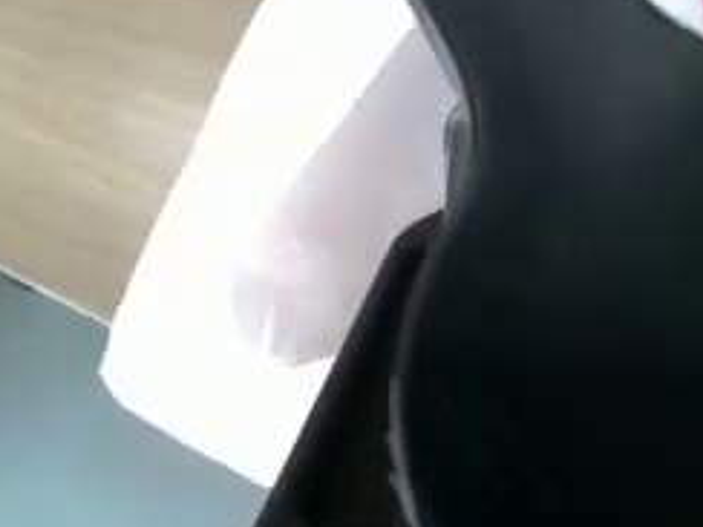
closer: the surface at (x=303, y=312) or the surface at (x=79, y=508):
the surface at (x=303, y=312)
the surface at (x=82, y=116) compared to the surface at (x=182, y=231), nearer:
the surface at (x=182, y=231)
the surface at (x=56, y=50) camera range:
27.4 in
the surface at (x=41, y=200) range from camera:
25.2 in
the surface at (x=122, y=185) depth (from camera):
23.8 in
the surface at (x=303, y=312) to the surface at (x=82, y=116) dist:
10.2 in
